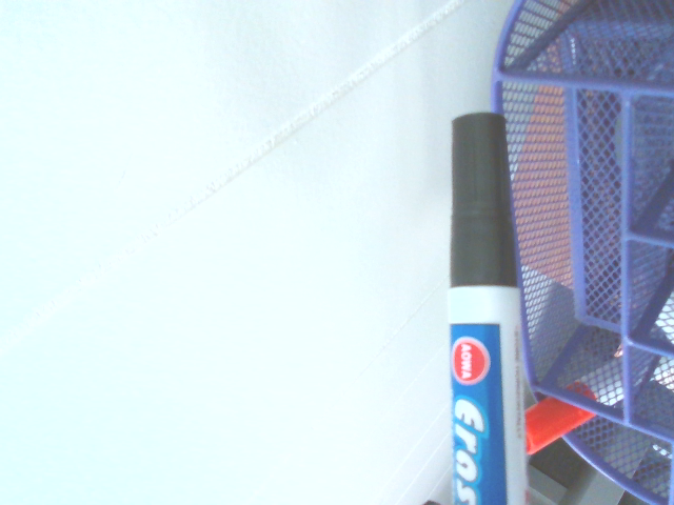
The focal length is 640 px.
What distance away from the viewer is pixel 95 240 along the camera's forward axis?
17.6 centimetres

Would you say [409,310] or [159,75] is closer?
[159,75]

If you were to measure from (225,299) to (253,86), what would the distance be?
0.258ft

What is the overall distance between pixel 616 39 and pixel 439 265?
0.693 feet

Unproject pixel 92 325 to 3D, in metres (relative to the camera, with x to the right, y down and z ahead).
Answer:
(-0.072, 0.023, 0.189)

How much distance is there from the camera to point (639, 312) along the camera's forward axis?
0.689 feet

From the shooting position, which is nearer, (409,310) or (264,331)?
(264,331)

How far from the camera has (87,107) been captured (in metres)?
0.158

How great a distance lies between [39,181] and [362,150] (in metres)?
0.134

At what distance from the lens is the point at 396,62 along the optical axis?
0.822 ft

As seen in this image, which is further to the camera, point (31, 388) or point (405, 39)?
point (405, 39)

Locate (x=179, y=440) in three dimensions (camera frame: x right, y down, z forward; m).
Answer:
(-0.061, 0.075, 0.249)

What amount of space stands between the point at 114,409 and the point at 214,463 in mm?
78

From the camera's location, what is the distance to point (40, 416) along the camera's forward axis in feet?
0.622

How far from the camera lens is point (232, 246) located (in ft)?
0.730

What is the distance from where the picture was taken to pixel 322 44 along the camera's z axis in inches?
8.38

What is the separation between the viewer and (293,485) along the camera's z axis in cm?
35.1

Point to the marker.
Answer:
(483,347)
